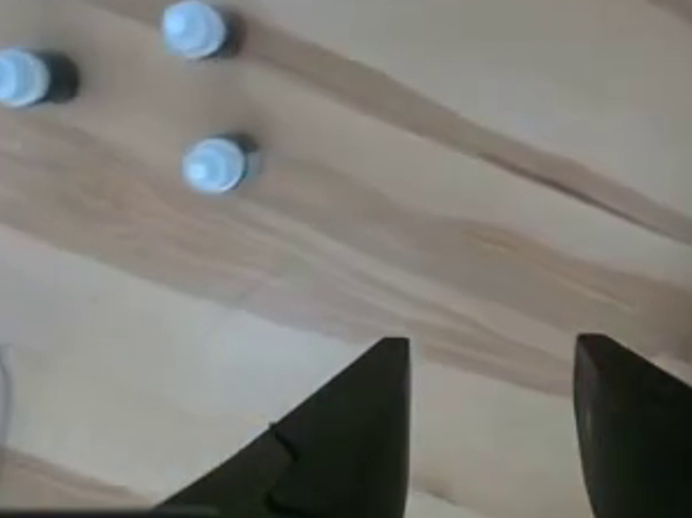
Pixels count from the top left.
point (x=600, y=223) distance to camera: 0.277m
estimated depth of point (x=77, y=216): 0.301m
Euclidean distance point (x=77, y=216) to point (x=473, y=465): 0.185m
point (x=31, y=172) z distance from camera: 0.299m
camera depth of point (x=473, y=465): 0.303m
